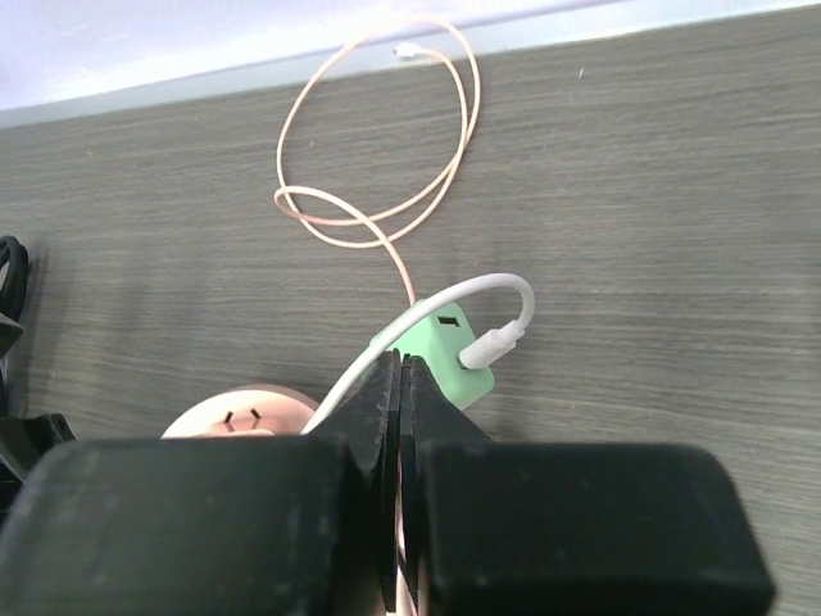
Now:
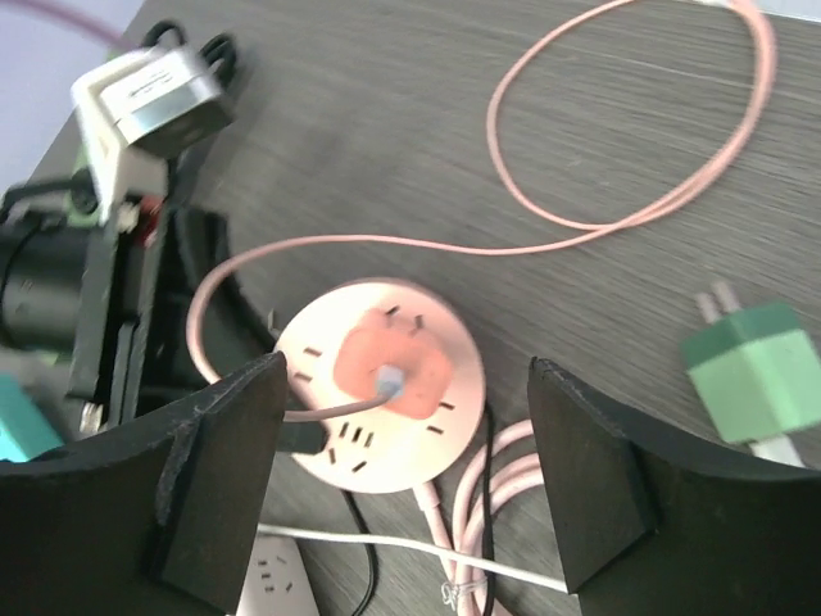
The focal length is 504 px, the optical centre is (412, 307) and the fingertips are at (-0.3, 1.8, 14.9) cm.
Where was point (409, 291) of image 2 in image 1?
[238, 394]
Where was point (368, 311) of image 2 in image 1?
[211, 427]
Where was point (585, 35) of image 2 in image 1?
[314, 122]
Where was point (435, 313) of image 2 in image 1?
[267, 400]
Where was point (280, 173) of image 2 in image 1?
[106, 340]
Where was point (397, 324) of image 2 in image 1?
[237, 425]
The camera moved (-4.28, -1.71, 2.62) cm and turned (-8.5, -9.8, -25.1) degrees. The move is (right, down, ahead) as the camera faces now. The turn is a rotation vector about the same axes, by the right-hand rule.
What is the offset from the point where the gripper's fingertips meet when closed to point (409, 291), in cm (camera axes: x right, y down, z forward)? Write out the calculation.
Match in image 1: (238, 394)
Lens distortion: small
With the camera's turn undone = (238, 394) rotated by (8.5, 9.8, 25.1) degrees = (325, 259)
Shift in x = 325 − 409 = -84 px
Pixels from centre = 325 − 412 = -87 px
Depth = (focal length × move right − pixels from centre × move ahead) / shift = (504 × (-4.28) − (-87) × 2.62) / (-84) = (-2157.12 − (-227.94)) / (-84) = -1929.18 / (-84) = 23.0 cm
Right of the camera = (x − centre x) × depth / focal length = (409 − 412) × 23.0 / 504 = -0.1 cm
Down from the camera = (y − centre y) × depth / focal length = (291 − 307) × 23.0 / 504 = -0.7 cm
Offset = (right, down, depth) − fingertips = (-0.1, -0.7, 23.0) − (-0.3, 1.8, 14.9) = (0.2, -2.5, 8.1) cm
Between the fingers? no
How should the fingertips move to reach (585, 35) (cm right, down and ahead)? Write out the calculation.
Match in image 1: (314, 122)
Lens distortion: small
With the camera's turn undone = (314, 122) rotated by (8.5, 9.8, 25.1) degrees = (505, 27)
Shift in x = 505 − 585 = -80 px
Pixels from centre = 505 − 412 = 93 px
Depth = (focal length × move right − pixels from centre × move ahead) / shift = (504 × (-4.28) − 93 × 2.62) / (-80) = (-2157.12 − 243.66) / (-80) = -2400.78 / (-80) = 30.0 cm
Right of the camera ≈ 10.4 cm
Down from the camera ≈ -16.4 cm
Offset = (right, down, depth) − fingertips = (10.4, -16.4, 30.0) − (-0.3, 1.8, 14.9) = (10.7, -18.2, 15.1) cm
Between the fingers? no
